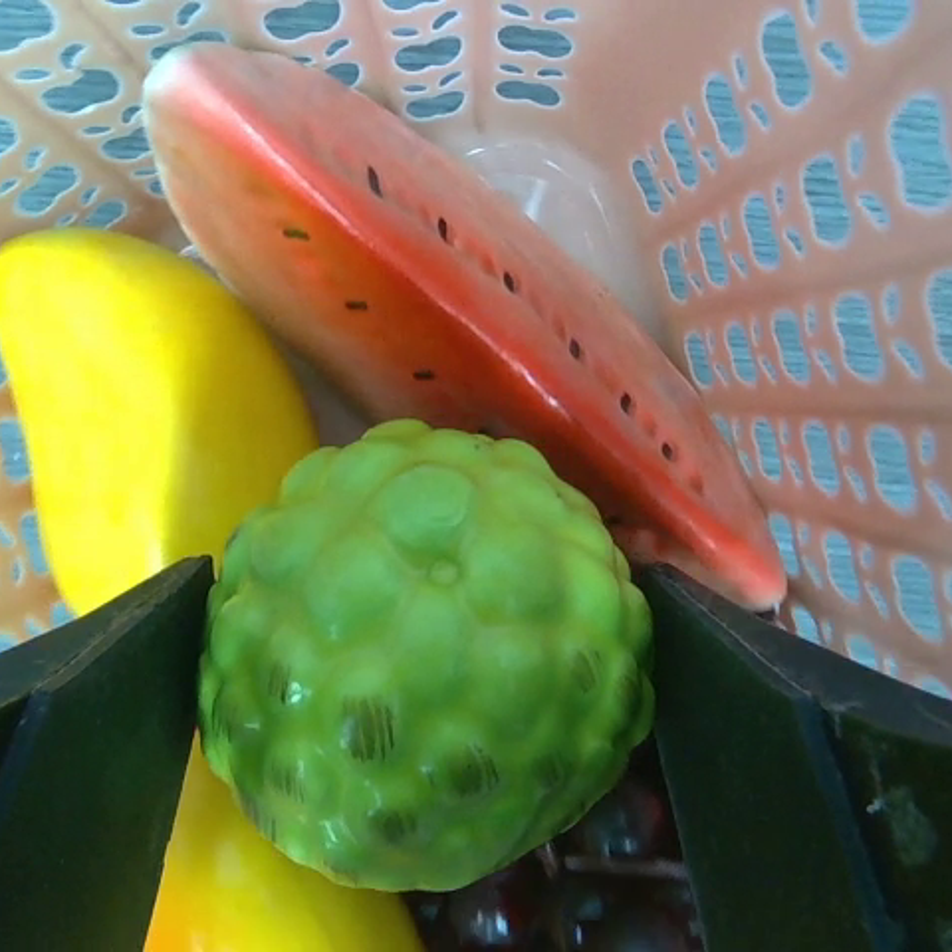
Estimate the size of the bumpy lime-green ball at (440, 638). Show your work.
Physical size ≈ 6.3 cm
Opposite edges: (257, 822), (583, 496)
Size in the image = √((583 − 257)² + (822 − 496)²) = 461 px
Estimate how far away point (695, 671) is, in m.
0.091
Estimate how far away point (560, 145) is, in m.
0.197
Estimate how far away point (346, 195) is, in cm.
13.2
